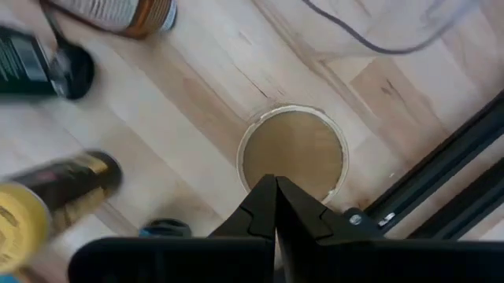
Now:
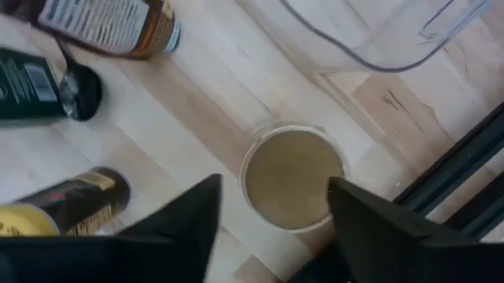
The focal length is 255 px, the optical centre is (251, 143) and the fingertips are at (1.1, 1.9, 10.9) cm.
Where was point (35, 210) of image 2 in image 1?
[23, 189]
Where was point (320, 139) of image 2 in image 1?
[320, 121]
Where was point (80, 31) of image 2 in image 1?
[72, 2]
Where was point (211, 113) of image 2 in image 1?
[208, 98]
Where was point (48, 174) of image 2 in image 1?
[36, 155]
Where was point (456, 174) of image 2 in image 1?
[448, 166]
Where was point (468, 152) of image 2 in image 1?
[461, 144]
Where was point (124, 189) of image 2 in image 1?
[115, 172]
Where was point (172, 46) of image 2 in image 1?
[168, 26]
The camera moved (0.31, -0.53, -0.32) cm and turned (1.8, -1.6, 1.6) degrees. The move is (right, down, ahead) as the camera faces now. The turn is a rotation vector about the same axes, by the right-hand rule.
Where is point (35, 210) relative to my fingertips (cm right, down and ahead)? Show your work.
Match in image 1: (23, 189)
Lens distortion: small
Corrected for the turn = (23, 189) rotated by (-1.8, 1.6, -1.6) degrees = (36, 202)
Parallax in y = 202 - 210 = -8 px, too small to triangulate
Estimated depth ≈ 14.7 cm
Right of the camera ≈ -12.7 cm
Down from the camera ≈ 3.9 cm
Offset = (right, down, depth) - fingertips = (-12.7, 3.9, 14.7) - (1.1, 1.9, 10.9) = (-13.8, 2.0, 3.8) cm
If I closed now, would that point be between the fingertips? no
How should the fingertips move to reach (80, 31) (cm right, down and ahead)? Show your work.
Match in image 1: (72, 2)
Lens distortion: small, but the shift is too small to rely on once the turn is undone
Estimated depth ≈ 14.1 cm
Right of the camera = (x - centre x) * depth / focal length = (80 - 251) * 14.1 / 255 = -9.5 cm
Down from the camera = (y - centre y) * depth / focal length = (31 - 143) * 14.1 / 255 = -6.2 cm
Offset = (right, down, depth) - fingertips = (-9.5, -6.2, 14.1) - (1.1, 1.9, 10.9) = (-10.6, -8.1, 3.2) cm
If I closed now, would that point be between the fingertips? no
